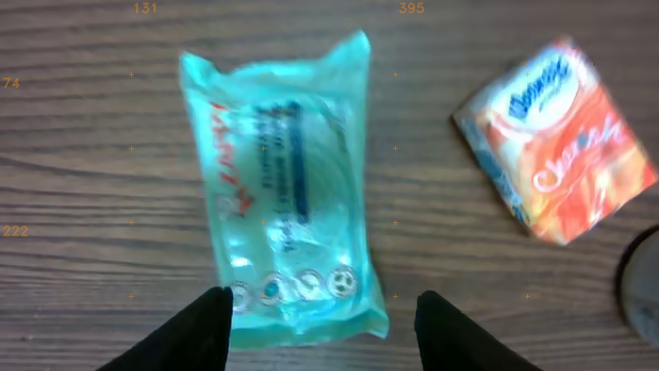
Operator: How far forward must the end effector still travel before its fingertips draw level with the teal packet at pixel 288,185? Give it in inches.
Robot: 2in
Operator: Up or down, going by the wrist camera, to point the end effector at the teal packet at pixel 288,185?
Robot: up
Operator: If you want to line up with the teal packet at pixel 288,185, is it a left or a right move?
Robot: left
